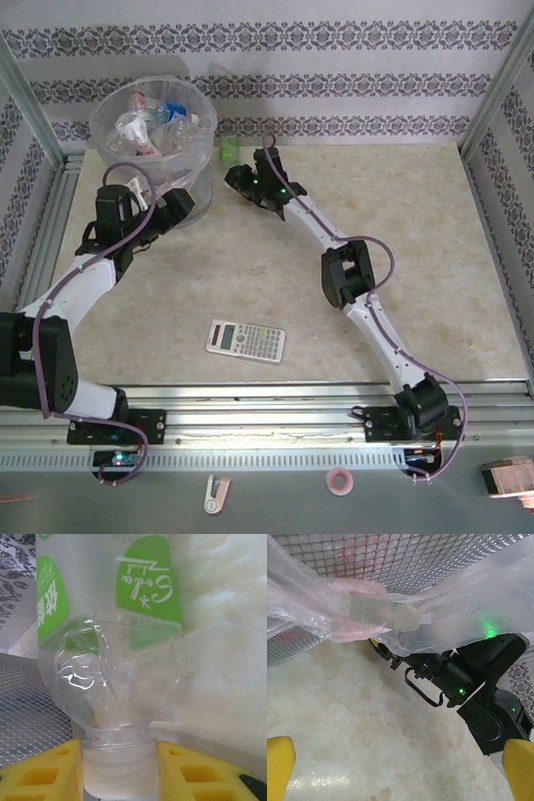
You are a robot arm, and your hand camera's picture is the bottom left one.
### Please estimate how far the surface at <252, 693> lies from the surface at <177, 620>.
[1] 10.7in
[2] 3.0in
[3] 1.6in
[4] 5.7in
[3] 1.6in

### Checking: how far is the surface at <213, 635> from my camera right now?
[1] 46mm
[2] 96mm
[2] 96mm

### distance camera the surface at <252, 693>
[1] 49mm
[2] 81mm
[2] 81mm

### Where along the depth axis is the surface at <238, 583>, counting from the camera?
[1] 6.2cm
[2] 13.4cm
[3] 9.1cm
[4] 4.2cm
[3] 9.1cm

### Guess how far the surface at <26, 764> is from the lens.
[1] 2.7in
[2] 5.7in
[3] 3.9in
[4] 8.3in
[1] 2.7in

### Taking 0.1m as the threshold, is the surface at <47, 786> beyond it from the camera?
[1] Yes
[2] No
[2] No

